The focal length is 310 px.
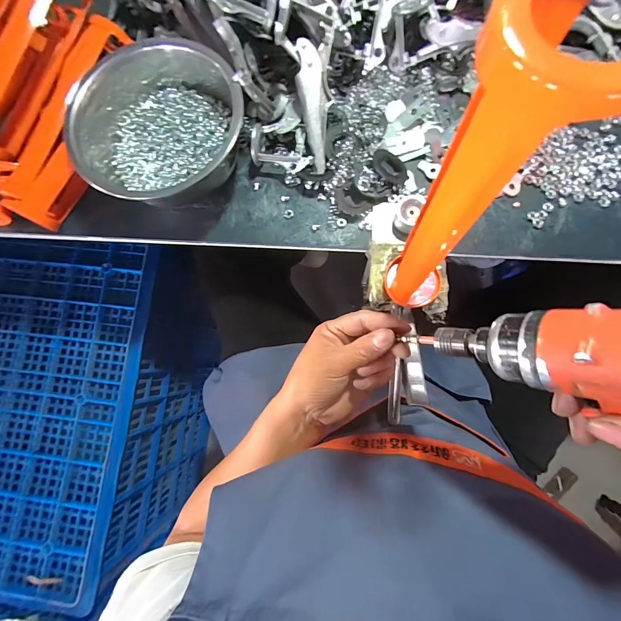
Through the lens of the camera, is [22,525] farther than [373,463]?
Yes

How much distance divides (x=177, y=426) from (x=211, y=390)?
14.77 inches

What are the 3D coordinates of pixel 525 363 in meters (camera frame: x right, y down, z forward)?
(0.108, 0.026, 0.156)

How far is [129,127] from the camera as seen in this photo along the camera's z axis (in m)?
0.381

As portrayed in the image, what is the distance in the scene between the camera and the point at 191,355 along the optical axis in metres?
0.858

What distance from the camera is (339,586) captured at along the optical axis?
0.571 feet

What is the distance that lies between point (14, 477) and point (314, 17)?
83.7cm

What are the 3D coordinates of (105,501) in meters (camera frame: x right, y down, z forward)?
(-0.343, 0.319, 0.523)

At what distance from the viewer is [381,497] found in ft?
0.728

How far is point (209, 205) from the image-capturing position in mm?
385

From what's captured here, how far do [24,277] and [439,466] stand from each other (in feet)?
2.476

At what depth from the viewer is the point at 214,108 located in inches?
14.78

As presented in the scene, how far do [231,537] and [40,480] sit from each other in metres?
0.552

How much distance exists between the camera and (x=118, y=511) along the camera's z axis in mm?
565

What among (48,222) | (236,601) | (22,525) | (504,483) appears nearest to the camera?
(236,601)

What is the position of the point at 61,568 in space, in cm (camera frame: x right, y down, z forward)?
(-41.4, 42.9, 51.8)

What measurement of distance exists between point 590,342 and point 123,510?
29.13 inches

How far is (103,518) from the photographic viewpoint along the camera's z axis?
0.520m

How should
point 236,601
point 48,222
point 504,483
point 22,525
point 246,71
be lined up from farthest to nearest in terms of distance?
point 22,525 → point 48,222 → point 246,71 → point 504,483 → point 236,601

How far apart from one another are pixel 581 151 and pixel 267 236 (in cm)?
37.6

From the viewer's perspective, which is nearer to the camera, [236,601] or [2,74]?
[236,601]

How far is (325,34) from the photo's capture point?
0.329 metres

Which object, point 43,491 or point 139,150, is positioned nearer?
point 139,150
